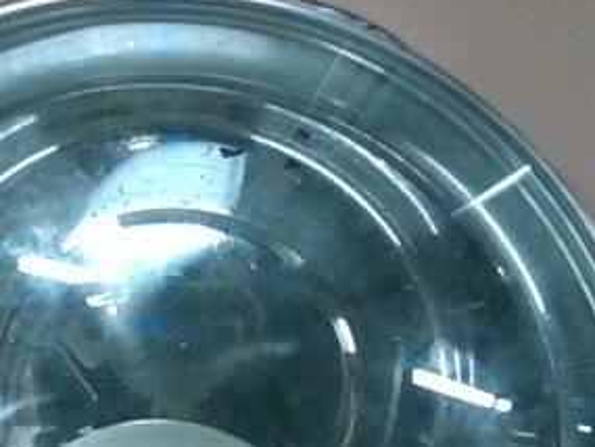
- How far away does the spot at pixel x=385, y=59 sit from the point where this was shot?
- 17.6 centimeters
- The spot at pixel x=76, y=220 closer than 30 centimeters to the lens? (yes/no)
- Yes
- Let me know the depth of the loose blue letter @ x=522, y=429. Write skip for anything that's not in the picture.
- skip
